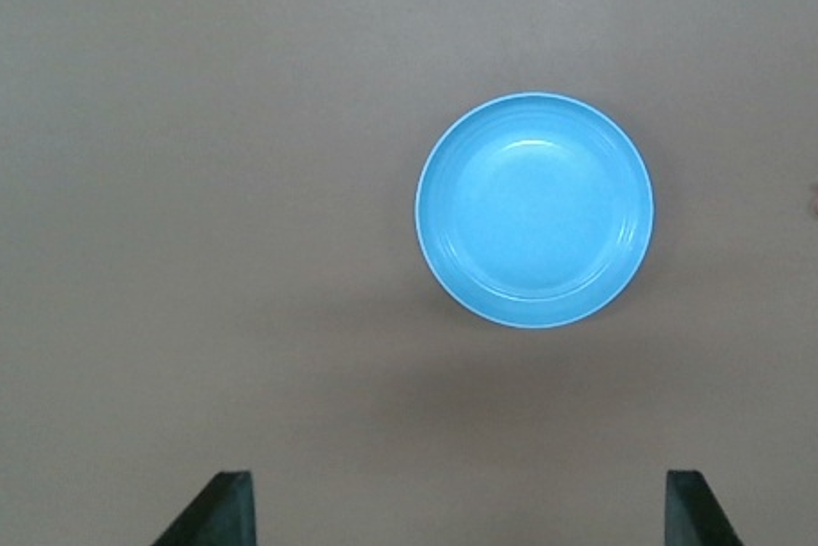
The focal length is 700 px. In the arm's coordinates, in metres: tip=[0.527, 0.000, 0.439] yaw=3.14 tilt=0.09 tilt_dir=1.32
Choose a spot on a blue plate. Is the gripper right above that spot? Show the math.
Blue plate: pixel (534, 195)
Going straight down, the gripper lands at: (505, 205)
Offset right in the image ≈ 0.024 m
Offset up in the image ≈ 0.008 m
Image right, in the arm's axes = (cos(yaw), sin(yaw)) = (cos(3.14), sin(3.14)) = (-1.000, 0.002)
Image up, in the arm's axes = (-sin(yaw), cos(yaw)) = (-0.002, -1.000)
Move = offset right * image right + offset up * image up = 0.024 * (-1.000, 0.002) + 0.008 * (-0.002, -1.000) = (-0.024, -0.008) m
New position = tip + move = (0.527, 0.000) + (-0.024, -0.008) = (0.503, -0.008) m
Distance to move = sqrt((-0.024)^2 + (-0.008)^2) = 0.025 m
Lined up (within 0.02 m)? 0.025 >= 0.02, so no
